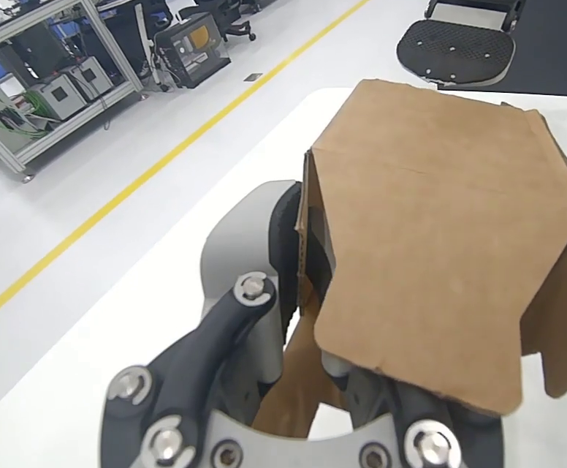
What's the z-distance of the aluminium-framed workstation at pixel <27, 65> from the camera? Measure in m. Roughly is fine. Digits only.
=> 2.7
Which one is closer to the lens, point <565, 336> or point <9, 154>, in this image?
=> point <565, 336>
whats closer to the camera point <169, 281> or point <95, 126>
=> point <169, 281>
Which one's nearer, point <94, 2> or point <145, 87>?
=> point <94, 2>
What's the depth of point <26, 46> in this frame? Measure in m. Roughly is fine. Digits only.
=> 2.7
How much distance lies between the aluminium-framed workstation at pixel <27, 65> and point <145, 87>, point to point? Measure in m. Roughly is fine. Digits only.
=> 0.9
